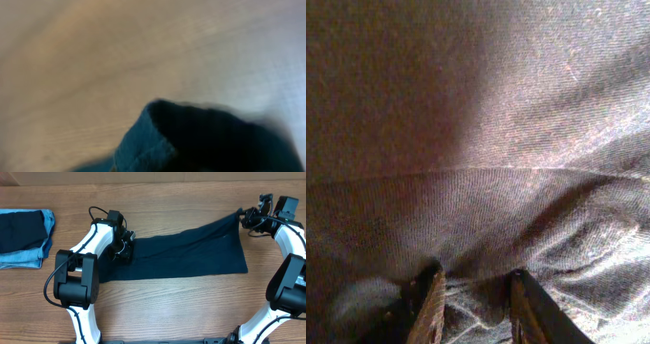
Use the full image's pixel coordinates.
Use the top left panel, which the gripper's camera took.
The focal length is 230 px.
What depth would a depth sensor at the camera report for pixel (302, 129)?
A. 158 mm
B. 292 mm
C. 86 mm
A. 158 mm
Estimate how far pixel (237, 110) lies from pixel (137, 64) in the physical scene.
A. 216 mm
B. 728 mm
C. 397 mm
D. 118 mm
D. 118 mm
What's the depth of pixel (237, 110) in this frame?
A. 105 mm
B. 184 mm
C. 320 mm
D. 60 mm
B. 184 mm
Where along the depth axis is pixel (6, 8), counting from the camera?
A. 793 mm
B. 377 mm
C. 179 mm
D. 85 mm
B. 377 mm
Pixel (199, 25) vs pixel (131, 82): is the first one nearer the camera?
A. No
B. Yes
B. Yes
